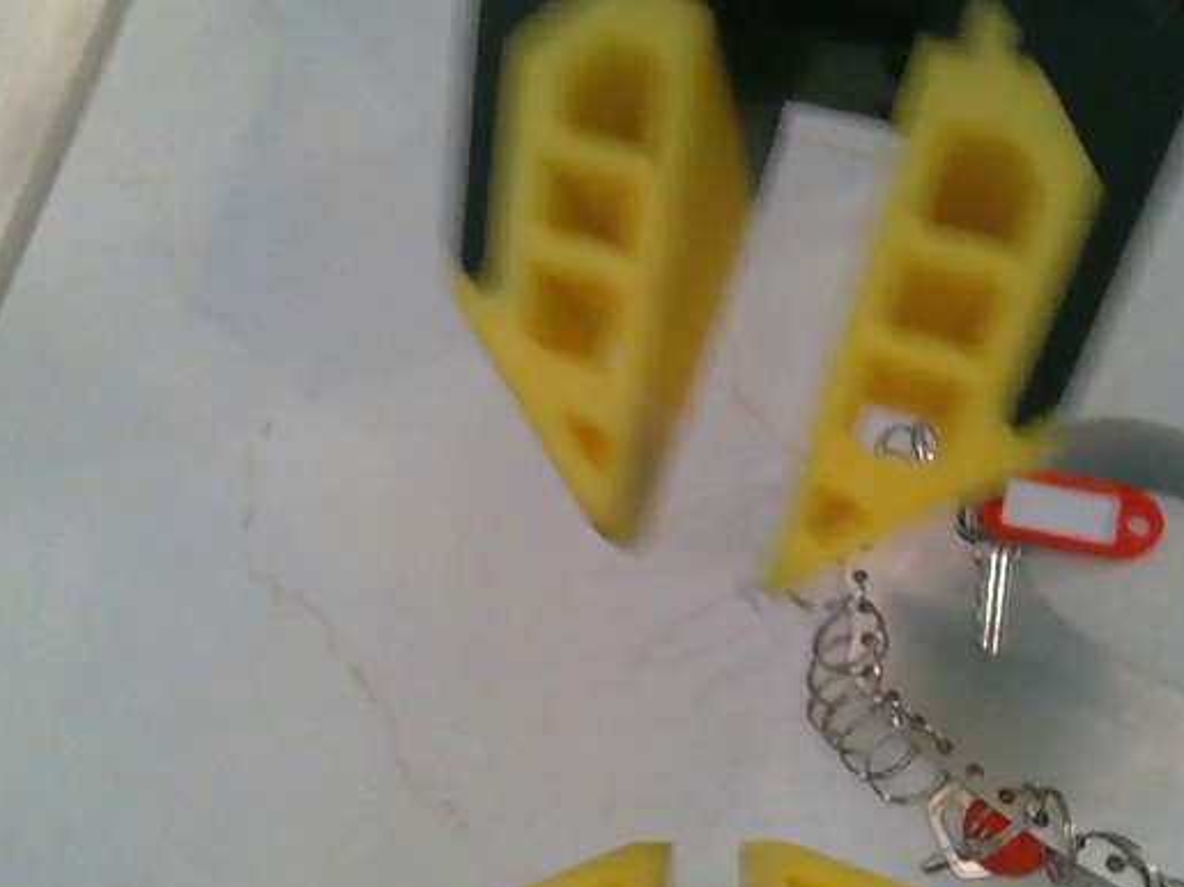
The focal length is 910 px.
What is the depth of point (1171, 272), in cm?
26.9
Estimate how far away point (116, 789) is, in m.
0.340
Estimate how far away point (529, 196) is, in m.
0.101
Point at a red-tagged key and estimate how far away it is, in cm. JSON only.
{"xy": [1081, 515], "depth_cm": 25.0}
